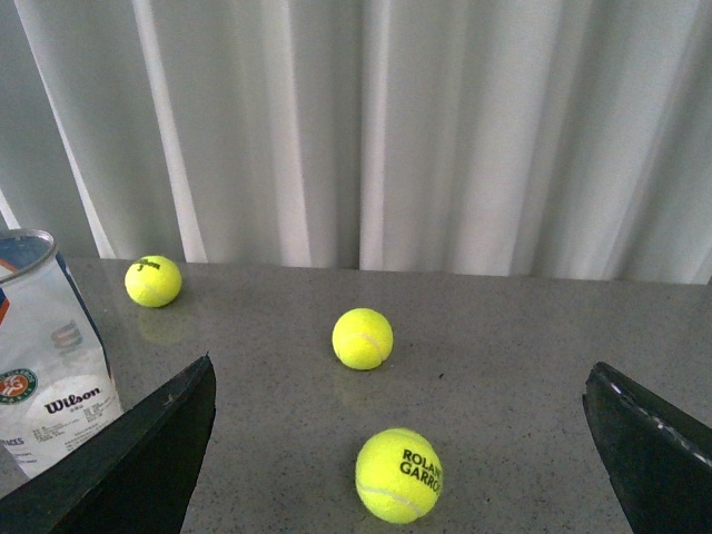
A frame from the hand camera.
Looking at this photo, is pixel column 656, row 501 farther from the camera than pixel column 643, row 160? Answer yes or no. Answer: No
Compute the depth of pixel column 191, row 207 in camera coordinates. Reply in plain English. Answer: Seen from the camera, pixel column 191, row 207 lies at a depth of 647 millimeters.
When you look at this photo, can you tell me which of the two, pixel column 623, row 434 or pixel column 413, row 344, is positioned farther away from the camera that took it? Reply in plain English. Answer: Seen from the camera, of pixel column 623, row 434 and pixel column 413, row 344 the further one is pixel column 413, row 344.
